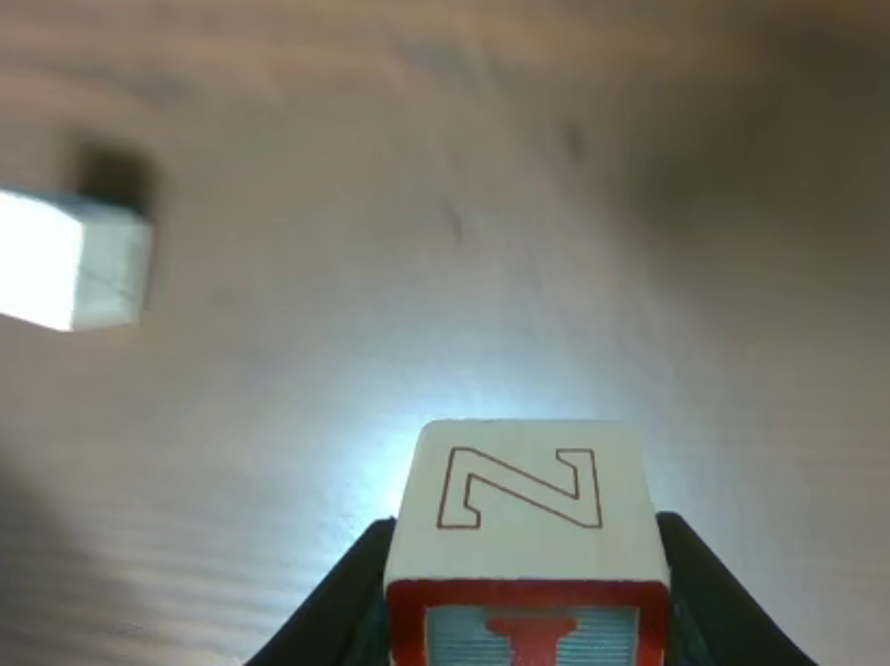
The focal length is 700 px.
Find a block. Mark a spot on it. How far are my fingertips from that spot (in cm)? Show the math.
Where the fingertips would meet: at (513, 573), depth ≈ 9.5 cm
Block: at (529, 574), depth ≈ 7.5 cm
Ahead = object depth - fingertip depth = 7.5 - 9.5 = -2.0 cm
Right of the fingertips ≈ 0.2 cm
Down from the fingertips ≈ -0.7 cm
Total distance = sqrt(ahead^2 + right^2 + down^2) = sqrt((-2.0)^2 + 0.2^2 + (-0.7)^2) = 2.1 cm
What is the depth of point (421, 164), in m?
0.19
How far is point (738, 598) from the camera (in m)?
0.07
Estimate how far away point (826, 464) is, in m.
0.17
